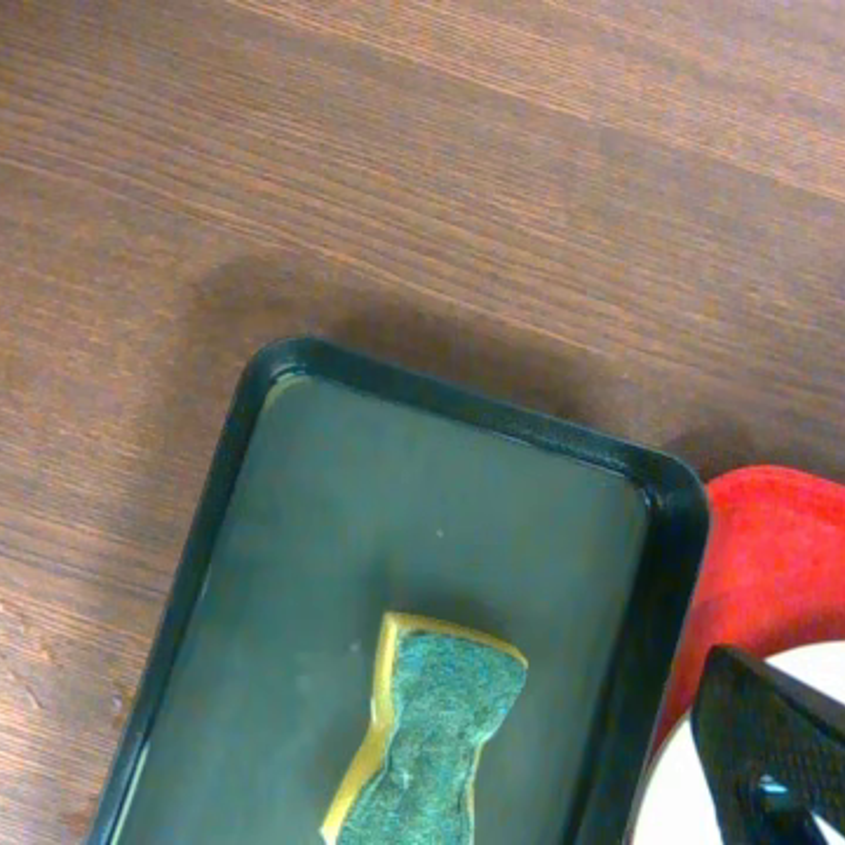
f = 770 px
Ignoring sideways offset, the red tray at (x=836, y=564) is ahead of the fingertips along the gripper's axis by 0.200 m.
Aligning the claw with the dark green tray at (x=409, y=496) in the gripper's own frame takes 0.036 m to the right and 0.099 m down.
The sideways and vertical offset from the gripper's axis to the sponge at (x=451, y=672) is 0.049 m to the right and 0.143 m down.
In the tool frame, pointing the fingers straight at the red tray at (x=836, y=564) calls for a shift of 0.224 m to the right and 0.128 m down.
